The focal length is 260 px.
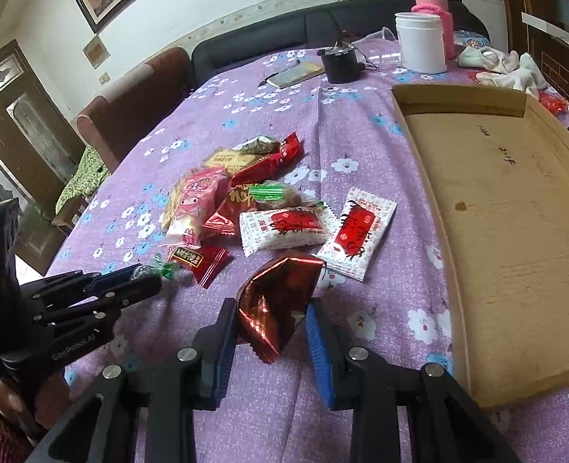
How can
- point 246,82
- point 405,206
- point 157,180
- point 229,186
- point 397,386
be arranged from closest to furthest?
1. point 397,386
2. point 405,206
3. point 229,186
4. point 157,180
5. point 246,82

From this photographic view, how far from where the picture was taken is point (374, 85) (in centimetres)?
32.7

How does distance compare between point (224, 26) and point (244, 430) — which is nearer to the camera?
point (244, 430)

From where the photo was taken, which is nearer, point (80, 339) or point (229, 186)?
point (80, 339)

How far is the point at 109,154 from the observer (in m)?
1.14

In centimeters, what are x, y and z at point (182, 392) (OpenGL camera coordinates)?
(-2.9, -4.6, -5.9)

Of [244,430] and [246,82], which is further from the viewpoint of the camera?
[246,82]

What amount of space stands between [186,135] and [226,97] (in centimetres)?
15.9

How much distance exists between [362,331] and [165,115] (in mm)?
1707

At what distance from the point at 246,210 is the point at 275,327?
0.377 ft

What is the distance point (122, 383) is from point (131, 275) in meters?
0.16

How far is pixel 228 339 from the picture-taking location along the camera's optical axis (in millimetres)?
90

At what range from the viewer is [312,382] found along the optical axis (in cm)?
12.8

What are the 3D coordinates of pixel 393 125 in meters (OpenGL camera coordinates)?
(0.123, 0.119, -0.251)

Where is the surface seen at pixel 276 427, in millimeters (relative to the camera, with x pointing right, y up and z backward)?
(-3, -112, -115)

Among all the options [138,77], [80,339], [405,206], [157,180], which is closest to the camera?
[80,339]

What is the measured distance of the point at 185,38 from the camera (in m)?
1.42

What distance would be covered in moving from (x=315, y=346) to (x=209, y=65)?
1777mm

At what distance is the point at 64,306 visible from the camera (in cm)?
14.9

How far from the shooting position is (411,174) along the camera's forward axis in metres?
0.20

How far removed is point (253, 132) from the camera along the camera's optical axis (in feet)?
1.09

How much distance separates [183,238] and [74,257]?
263 mm

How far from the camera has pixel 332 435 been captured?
0.10 m
